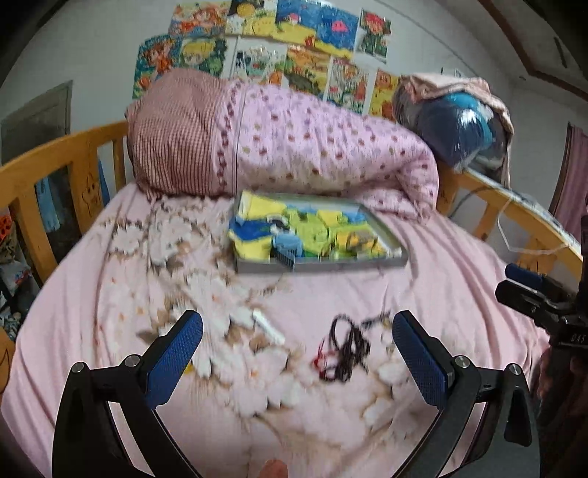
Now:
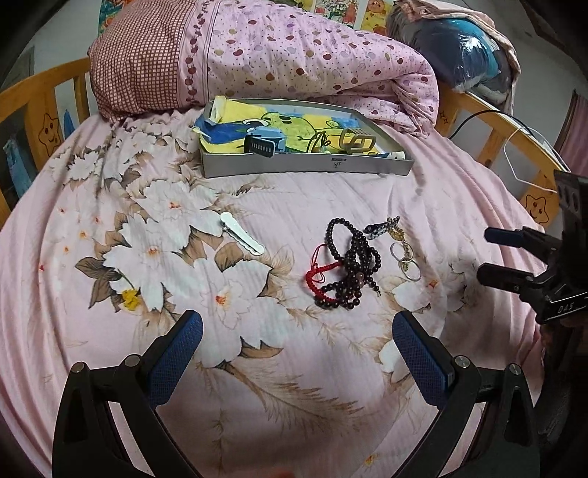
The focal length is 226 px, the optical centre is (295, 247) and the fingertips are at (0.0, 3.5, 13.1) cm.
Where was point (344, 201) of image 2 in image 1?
[346, 301]
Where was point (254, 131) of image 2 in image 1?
[277, 239]
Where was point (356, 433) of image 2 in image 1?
[343, 464]
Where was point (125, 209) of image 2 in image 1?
[175, 295]
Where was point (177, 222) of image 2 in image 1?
[218, 313]
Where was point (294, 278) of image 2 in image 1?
[306, 361]
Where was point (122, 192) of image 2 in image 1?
[170, 279]
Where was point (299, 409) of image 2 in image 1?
[304, 446]
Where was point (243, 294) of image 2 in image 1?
[269, 371]
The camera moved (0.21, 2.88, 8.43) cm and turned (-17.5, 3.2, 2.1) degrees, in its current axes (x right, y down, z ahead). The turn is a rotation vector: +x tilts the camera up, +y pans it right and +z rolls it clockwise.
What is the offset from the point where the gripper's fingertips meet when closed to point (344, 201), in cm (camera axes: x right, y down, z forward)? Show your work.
Match in image 1: (346, 301)
Lens distortion: too large to triangulate
Depth by eye: about 26.9 cm
Right of the camera: about 6.1 cm
Down from the camera: about -5.7 cm
Offset = (right, down, depth) - fingertips = (6.1, -5.7, 26.9) - (0.0, 3.5, 13.1) = (6.1, -9.2, 13.8) cm
Between the fingers? no
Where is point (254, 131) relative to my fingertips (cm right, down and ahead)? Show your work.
Match in image 1: (277, 239)
Lens distortion: too large to triangulate
Depth by eye: about 28.1 cm
Right of the camera: about -5.7 cm
Down from the camera: about -16.2 cm
Offset = (right, down, depth) - fingertips = (-5.7, -16.2, 28.1) - (0.0, 3.5, 13.1) = (-5.7, -19.7, 15.0) cm
Between the fingers? no
